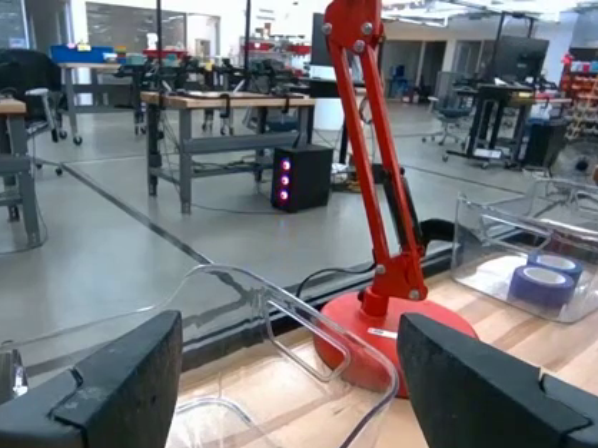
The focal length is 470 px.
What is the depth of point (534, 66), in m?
4.344
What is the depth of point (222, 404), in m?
0.354
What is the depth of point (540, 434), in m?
0.062
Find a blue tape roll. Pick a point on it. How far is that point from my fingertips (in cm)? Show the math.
Where the fingertips would meet: pixel (297, 343), depth: about 11.0 cm
Blue tape roll: pixel (542, 286), depth: about 52.0 cm
Ahead = object depth - fingertip depth = 52.0 - 11.0 = 41.0 cm
Right of the fingertips: about 31.6 cm
Down from the fingertips: about 0.9 cm
Distance = sqrt(ahead^2 + right^2 + down^2) = sqrt(41.0^2 + 31.6^2 + 0.9^2) = 51.8 cm
